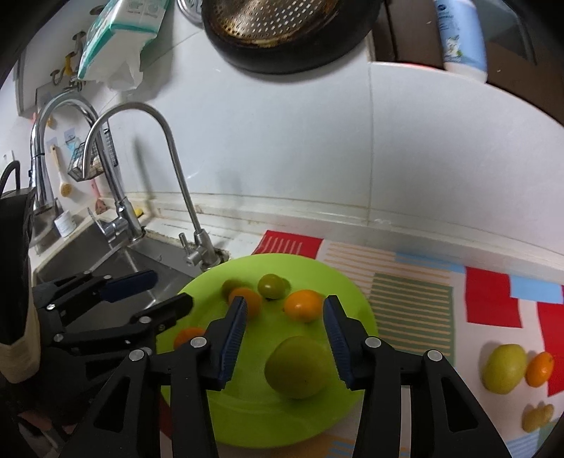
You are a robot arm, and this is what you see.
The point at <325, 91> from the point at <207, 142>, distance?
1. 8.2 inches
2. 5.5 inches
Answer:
1. 8.2 inches
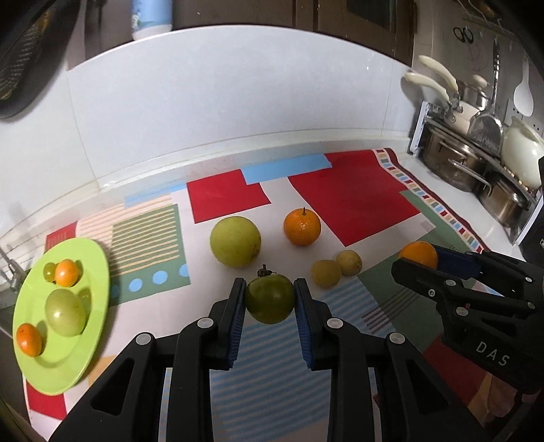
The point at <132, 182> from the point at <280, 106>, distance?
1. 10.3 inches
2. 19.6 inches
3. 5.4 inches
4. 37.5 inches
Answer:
1. 10.3 inches
